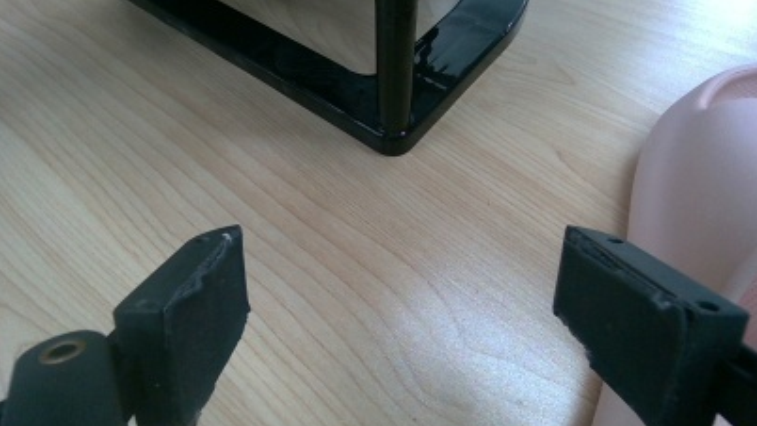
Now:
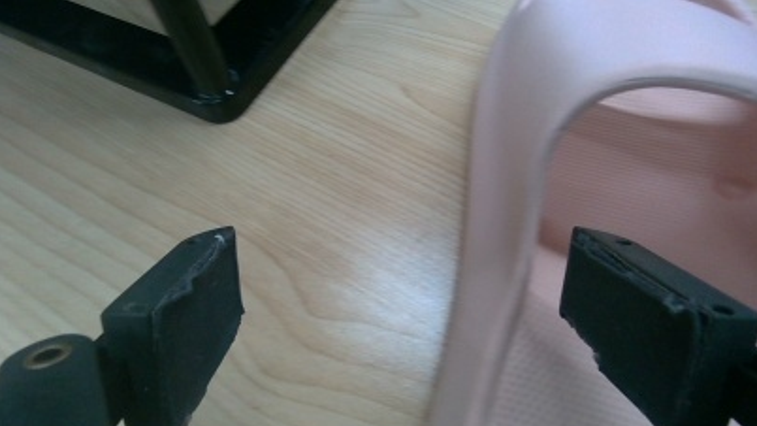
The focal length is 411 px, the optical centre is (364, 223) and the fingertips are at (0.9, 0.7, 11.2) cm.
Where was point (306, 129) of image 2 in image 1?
[465, 174]
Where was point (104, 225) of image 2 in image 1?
[284, 230]
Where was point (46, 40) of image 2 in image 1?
[242, 54]
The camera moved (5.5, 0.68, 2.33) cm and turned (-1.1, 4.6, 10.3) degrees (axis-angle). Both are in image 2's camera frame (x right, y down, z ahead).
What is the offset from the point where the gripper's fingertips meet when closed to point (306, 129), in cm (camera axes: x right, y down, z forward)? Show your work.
In image 1: (465, 174)
Lens distortion: small
With the camera's turn undone = (465, 174) rotated by (1.1, -4.6, -10.3) degrees = (420, 153)
Parallax in x = 420 − 306 = 114 px
Pixels from centre = 420 − 364 = 56 px
Depth = (focal length × move right − pixels from centre × move ahead) ÷ parallax = (411 × 5.5 − 56 × 2.33) ÷ 114 = (2260.5 − 130.48) ÷ 114 = 2130.02 ÷ 114 = 18.7 cm
Right of the camera = (x − centre x) × depth ÷ focal length = (306 − 364) × 18.7 ÷ 411 = -2.6 cm
Down from the camera = (y − centre y) × depth ÷ focal length = (129 − 223) × 18.7 ÷ 411 = -4.3 cm
Offset = (right, down, depth) − fingertips = (-2.6, -4.3, 18.7) − (0.9, 0.7, 11.2) = (-3.5, -5.0, 7.5) cm
Between the fingers? no
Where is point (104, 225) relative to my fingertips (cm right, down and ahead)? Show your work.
In image 1: (284, 230)
Lens distortion: small
With the camera's turn undone = (284, 230) rotated by (1.1, -4.6, -10.3) degrees = (251, 240)
Parallax in x = 251 − 104 = 147 px
Pixels from centre = 251 − 364 = -113 px
Depth = (focal length × move right − pixels from centre × move ahead) ÷ parallax = (411 × 5.5 − (-113) × 2.33) ÷ 147 = (2260.5 − (-263.29)) ÷ 147 = 2523.79 ÷ 147 = 17.2 cm
Right of the camera = (x − centre x) × depth ÷ focal length = (104 − 364) × 17.2 ÷ 411 = -10.9 cm
Down from the camera = (y − centre y) × depth ÷ focal length = (225 − 223) × 17.2 ÷ 411 = 0.1 cm
Offset = (right, down, depth) − fingertips = (-10.9, 0.1, 17.2) − (0.9, 0.7, 11.2) = (-11.8, -0.6, 6.0) cm
Between the fingers? no
